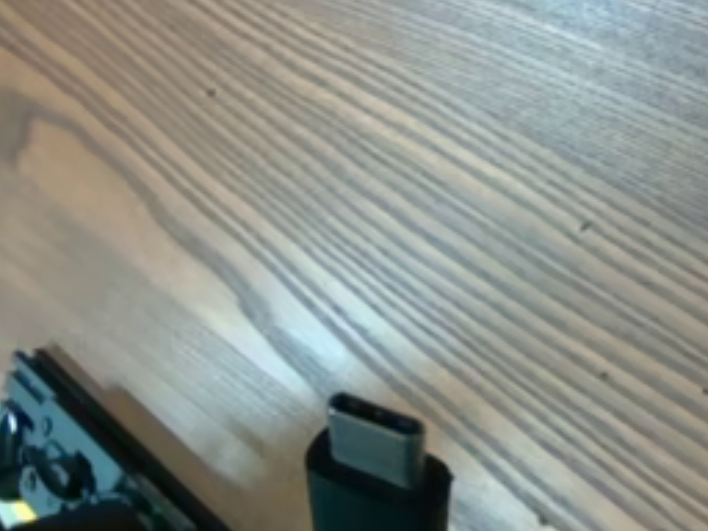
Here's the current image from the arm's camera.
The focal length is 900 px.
[request] If you measured from the camera, would the spot at (526, 92) or the spot at (225, 430) be closer?
[reply] spot at (526, 92)
[request] For this image, determine the depth of the spot at (20, 383). [metres] Leave out the unit.
[reply] 0.511
[request] Looking at this photo, what's the depth of the spot at (341, 89)? [metres] Leave out the unit.
[reply] 0.388
[request] Which one is farther, camera-wise: the spot at (217, 333) or the spot at (418, 120)?
[reply] spot at (217, 333)
[request] Can you tell if the spot at (92, 297) is more than 1 meter away from the camera? (Y/N)
[reply] N
